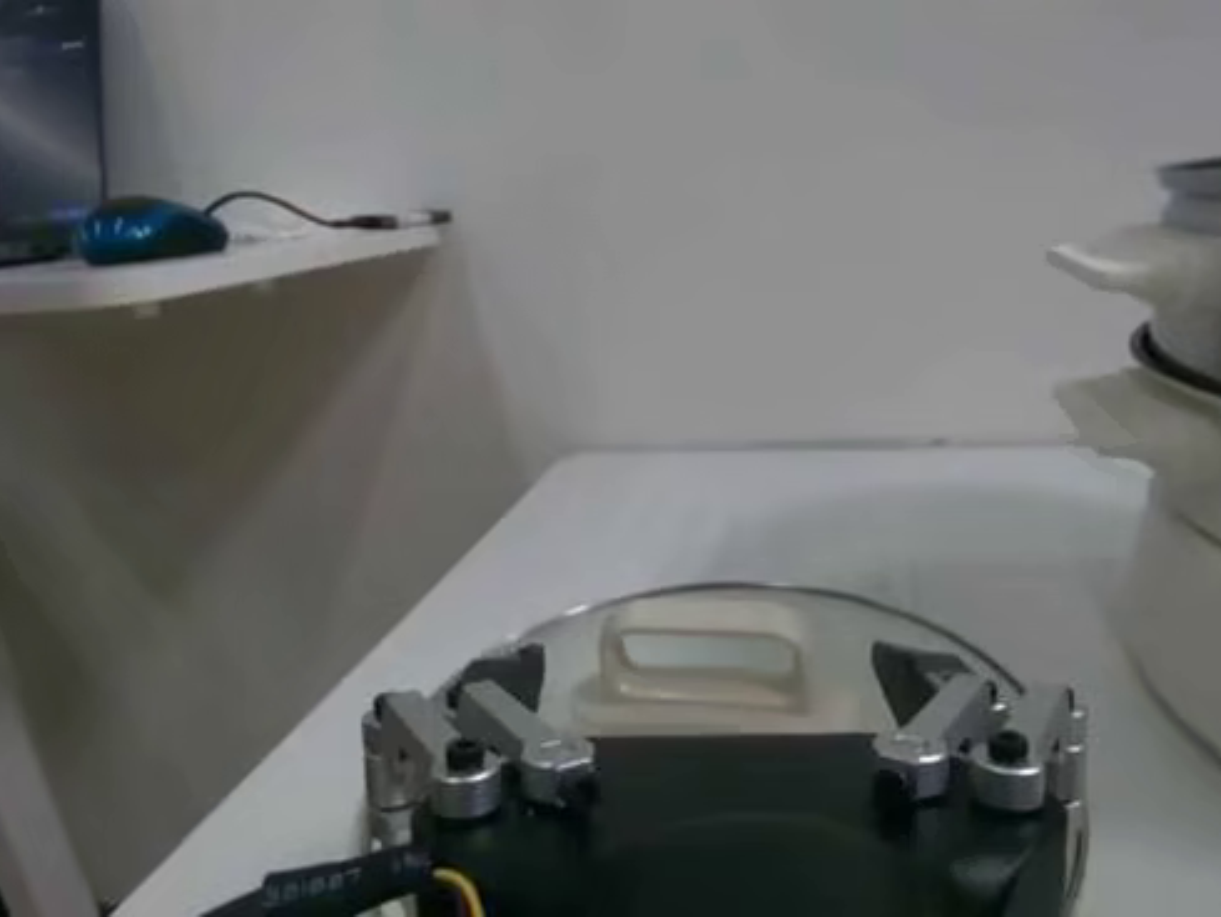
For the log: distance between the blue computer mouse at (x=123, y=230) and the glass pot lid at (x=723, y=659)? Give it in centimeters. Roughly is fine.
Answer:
43 cm
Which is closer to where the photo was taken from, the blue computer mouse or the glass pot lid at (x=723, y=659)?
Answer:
The glass pot lid
